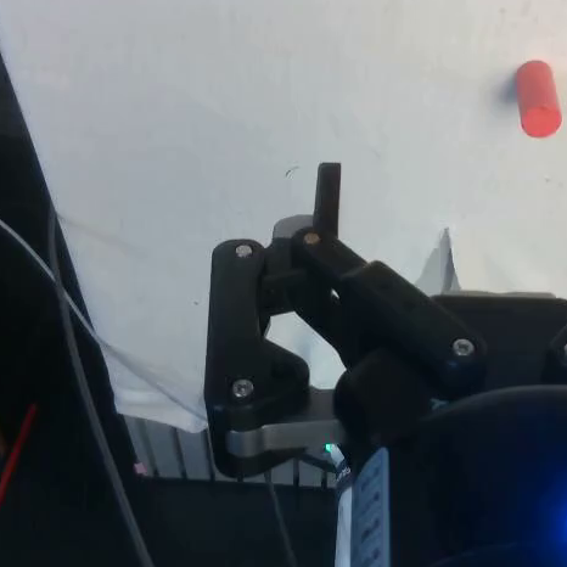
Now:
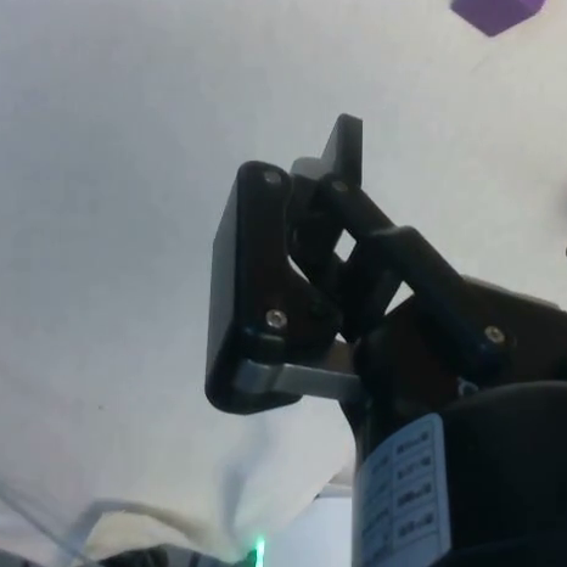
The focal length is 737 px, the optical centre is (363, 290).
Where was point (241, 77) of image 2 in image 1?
[223, 47]
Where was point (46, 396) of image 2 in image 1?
[156, 299]
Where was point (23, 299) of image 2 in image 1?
[123, 230]
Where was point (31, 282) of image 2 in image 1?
[125, 217]
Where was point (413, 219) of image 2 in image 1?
[376, 130]
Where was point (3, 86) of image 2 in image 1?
[73, 83]
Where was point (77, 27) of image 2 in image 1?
[109, 34]
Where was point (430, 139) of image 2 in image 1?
[369, 67]
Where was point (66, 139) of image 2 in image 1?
[121, 112]
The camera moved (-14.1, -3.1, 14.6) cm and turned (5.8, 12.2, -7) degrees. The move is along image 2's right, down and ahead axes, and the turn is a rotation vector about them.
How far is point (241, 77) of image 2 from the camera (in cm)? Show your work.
Same point in image 1: (223, 47)
Lens distortion: small
Corrected for the turn = (223, 47) rotated by (-5.8, -12.2, 7) degrees = (86, 90)
Parallax in x = 86 - 241 = -155 px
Pixels from centre = 86 - 363 = -277 px
Depth = (focal length · move right - pixels from centre · move ahead) / parallax = (737 · (-14.1) - (-277) · 14.6) / (-155) = (-10391.7 - (-4044.2)) / (-155) = -6347.5 / (-155) = 41.0 cm
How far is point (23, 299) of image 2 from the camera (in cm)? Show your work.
Same point in image 1: (123, 230)
Lens distortion: small
Corrected for the turn = (123, 230) rotated by (-5.8, -12.2, 7) degrees = (-59, 261)
Parallax in x = -59 - 23 = -82 px
Pixels from centre = -59 - 363 = -422 px
Depth = (focal length · move right - pixels from centre · move ahead) / parallax = (737 · (-14.1) - (-422) · 14.6) / (-82) = (-10391.7 - (-6161.2)) / (-82) = -4230.5 / (-82) = 51.6 cm
